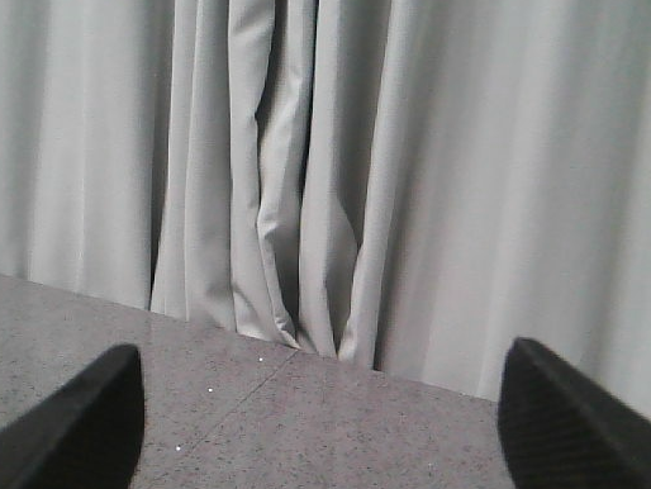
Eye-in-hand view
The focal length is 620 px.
[request] What is the depth value of the curtain at pixel (341, 115)?
[reply] 62.8 centimeters
[request] Determine whether the desk at pixel (302, 431) is located at a distance greater than 90 centimeters from the camera.
[reply] nope
[request] Say the depth of the spot at pixel (519, 255).
[reply] 60.5 centimeters
[request] Work out which of the spot at pixel (484, 1) and the spot at pixel (543, 482) is closer to the camera.
[reply] the spot at pixel (543, 482)
[request] What's nearer the camera in this picture, the spot at pixel (31, 446) or the spot at pixel (641, 312)?
[reply] the spot at pixel (31, 446)
[request] Check: the spot at pixel (390, 99) nearer than 90 centimeters to camera?
[reply] yep
